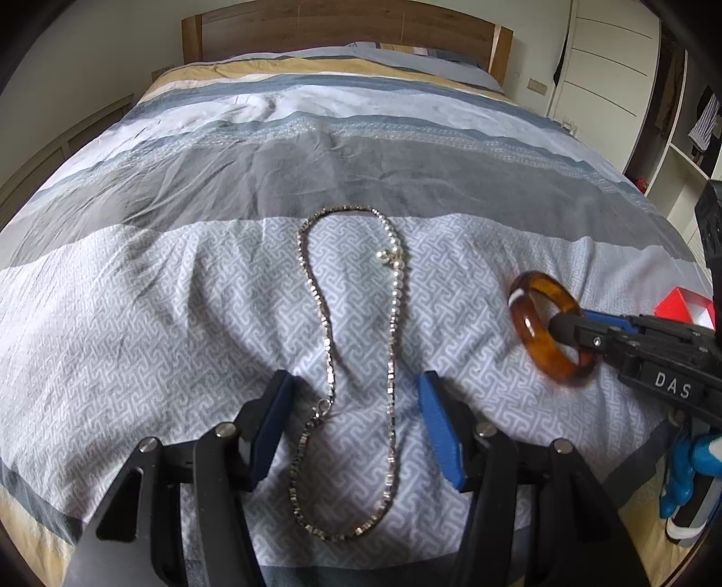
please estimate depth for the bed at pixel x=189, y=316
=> Roughly 11.0cm.
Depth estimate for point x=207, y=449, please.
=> Roughly 6.0cm.
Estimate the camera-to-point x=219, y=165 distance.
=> Depth: 20.8cm.
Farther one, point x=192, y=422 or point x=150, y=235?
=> Point x=150, y=235 lies farther out.
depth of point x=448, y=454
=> About 7.0cm.
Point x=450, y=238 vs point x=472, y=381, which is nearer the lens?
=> Point x=472, y=381, by the look of it.
